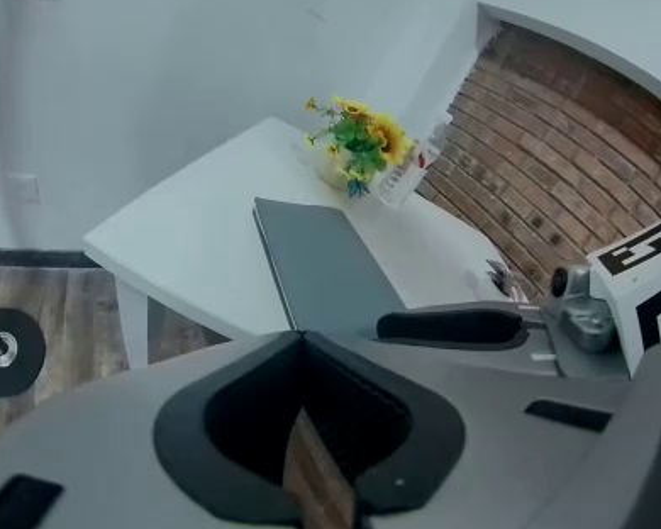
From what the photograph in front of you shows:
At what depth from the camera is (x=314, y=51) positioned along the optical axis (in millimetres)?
580

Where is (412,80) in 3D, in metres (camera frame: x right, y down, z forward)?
(0.298, -0.609, 0.711)

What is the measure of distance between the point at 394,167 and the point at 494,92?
24.73 inches

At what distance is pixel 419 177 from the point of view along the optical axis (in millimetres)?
503

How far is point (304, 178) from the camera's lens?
17.39 inches

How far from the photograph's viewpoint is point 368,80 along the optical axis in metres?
0.73

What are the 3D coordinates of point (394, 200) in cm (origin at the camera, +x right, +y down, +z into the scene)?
(14.3, -13.7, 55.1)

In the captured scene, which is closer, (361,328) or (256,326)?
(256,326)

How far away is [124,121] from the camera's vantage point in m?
0.48

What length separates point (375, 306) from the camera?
29.1 cm

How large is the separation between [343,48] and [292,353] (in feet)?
2.81

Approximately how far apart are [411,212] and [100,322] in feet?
3.42

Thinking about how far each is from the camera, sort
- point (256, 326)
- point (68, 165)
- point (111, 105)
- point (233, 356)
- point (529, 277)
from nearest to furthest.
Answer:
point (233, 356) → point (256, 326) → point (111, 105) → point (68, 165) → point (529, 277)

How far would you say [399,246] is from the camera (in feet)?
1.44

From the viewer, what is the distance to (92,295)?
0.74 m

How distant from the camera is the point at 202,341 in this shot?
910 millimetres

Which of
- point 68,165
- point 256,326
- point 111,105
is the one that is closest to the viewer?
point 256,326

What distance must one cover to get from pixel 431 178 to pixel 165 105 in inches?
37.43

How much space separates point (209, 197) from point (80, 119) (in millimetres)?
571

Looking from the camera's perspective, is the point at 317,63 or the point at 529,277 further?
the point at 529,277

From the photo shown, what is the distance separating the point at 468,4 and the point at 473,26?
89 millimetres

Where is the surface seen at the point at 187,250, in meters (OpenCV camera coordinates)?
(-0.135, -0.009, 0.224)
